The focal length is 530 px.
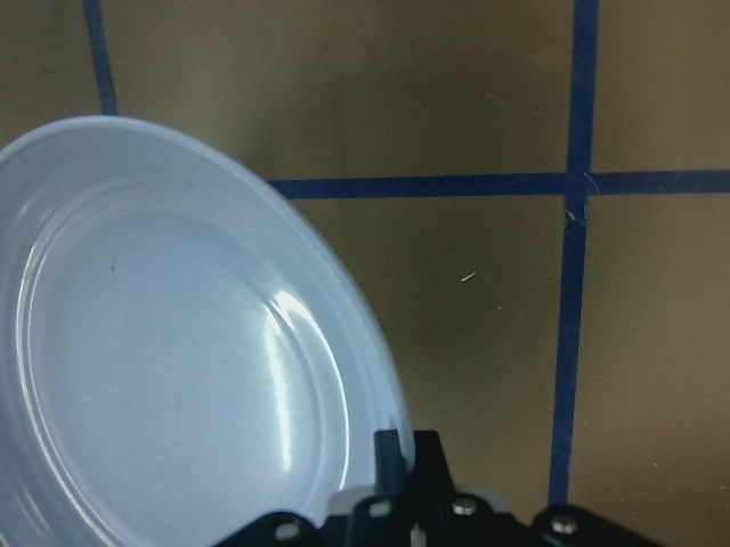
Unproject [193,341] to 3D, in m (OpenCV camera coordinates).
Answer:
(-0.062, 0.024, 0.188)

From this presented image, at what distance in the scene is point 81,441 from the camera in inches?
8.10

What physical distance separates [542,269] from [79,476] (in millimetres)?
218

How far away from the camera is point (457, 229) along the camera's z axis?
25.7 centimetres

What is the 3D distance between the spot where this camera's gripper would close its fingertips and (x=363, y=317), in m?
0.046

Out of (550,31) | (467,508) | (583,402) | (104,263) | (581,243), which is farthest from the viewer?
(583,402)

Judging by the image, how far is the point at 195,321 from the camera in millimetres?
186

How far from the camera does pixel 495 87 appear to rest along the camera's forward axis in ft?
0.775

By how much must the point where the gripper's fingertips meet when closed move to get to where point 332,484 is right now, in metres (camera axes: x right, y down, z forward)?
(-0.024, 0.017, 0.027)

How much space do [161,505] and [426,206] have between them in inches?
6.76

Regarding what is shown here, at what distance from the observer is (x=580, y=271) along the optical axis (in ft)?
0.817

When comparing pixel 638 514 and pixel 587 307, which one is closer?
pixel 587 307

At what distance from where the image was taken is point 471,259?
26.0cm

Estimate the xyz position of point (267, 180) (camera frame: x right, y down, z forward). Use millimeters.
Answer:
(-52, -48, 274)

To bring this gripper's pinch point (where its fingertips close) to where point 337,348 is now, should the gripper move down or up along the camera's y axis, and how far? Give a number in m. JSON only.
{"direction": "up", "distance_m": 0.032}

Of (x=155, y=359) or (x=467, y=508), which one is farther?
(x=155, y=359)

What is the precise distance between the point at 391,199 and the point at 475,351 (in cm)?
8.8

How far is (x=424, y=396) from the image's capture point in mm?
286

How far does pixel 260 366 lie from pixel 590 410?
0.174 metres

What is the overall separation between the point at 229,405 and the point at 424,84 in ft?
0.533

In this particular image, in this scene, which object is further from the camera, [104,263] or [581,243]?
[581,243]

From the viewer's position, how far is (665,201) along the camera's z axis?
9.15 inches

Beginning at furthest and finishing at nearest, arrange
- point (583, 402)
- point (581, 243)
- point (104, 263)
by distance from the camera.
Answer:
point (583, 402) → point (581, 243) → point (104, 263)

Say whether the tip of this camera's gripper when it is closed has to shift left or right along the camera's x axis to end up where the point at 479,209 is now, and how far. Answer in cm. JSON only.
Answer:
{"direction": "right", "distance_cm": 4.2}

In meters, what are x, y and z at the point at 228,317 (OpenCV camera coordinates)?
(-0.048, 0.015, 0.184)

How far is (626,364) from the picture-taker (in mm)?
256

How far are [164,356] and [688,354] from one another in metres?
0.231
